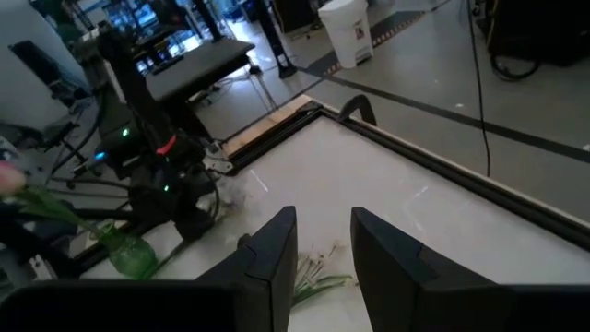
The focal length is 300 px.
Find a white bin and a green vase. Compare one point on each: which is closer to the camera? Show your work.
White bin: pixel (347, 41), depth ≈ 293.4 cm
Green vase: pixel (132, 254), depth ≈ 57.7 cm
Depths: 57.7 < 293.4
Closer to the camera: green vase
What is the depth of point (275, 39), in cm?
350.5
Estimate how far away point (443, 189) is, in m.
0.494
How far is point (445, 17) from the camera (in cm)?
317.4
